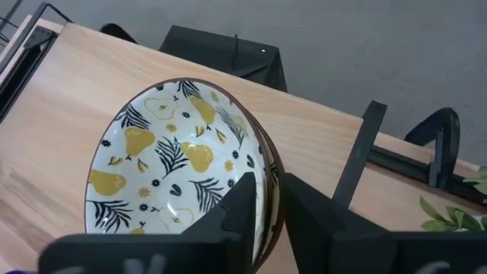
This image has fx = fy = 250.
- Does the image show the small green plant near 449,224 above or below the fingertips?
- Below
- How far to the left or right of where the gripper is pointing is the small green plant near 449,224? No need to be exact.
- Right 22 cm
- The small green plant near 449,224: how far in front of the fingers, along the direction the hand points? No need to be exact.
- 13 cm
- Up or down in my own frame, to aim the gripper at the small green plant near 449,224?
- Down
